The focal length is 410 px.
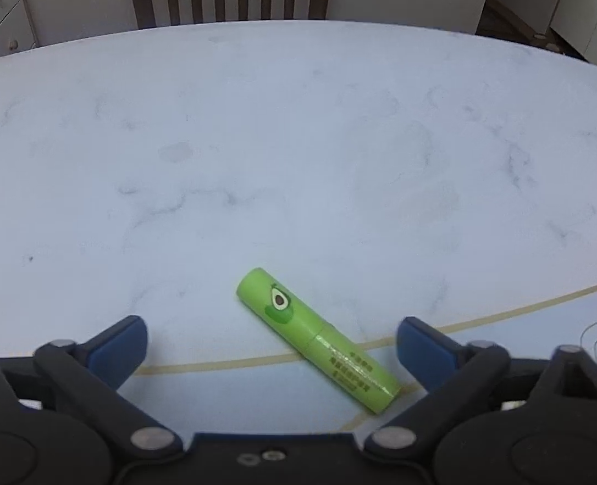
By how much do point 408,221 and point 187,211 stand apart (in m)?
0.120

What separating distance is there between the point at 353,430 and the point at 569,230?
0.627 ft

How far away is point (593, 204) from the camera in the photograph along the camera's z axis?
0.805 feet

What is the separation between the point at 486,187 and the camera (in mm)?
243

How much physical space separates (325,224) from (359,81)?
14.3cm

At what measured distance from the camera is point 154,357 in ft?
0.548

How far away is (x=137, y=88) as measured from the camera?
0.272 m

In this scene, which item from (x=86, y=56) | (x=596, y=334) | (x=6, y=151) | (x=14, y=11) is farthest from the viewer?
(x=14, y=11)

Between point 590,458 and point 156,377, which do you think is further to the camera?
point 156,377

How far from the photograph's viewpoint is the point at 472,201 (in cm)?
23.4

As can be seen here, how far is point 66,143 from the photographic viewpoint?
9.33 inches

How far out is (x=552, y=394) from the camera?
6.8 cm

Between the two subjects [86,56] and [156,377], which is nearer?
[156,377]

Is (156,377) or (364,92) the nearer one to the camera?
(156,377)

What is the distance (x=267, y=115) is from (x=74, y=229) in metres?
0.143

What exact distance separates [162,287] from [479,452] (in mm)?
163

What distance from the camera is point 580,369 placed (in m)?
0.080

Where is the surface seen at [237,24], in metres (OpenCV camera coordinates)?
(-0.055, -0.200, 0.337)

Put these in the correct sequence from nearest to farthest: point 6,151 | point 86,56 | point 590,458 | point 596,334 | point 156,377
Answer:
point 590,458, point 156,377, point 596,334, point 6,151, point 86,56

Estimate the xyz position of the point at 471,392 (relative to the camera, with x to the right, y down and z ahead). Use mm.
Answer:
(36, 31, 75)

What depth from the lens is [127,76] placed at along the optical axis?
0.923 feet

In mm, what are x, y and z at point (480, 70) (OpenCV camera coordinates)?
(171, -157, 329)

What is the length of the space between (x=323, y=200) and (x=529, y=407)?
0.172 meters
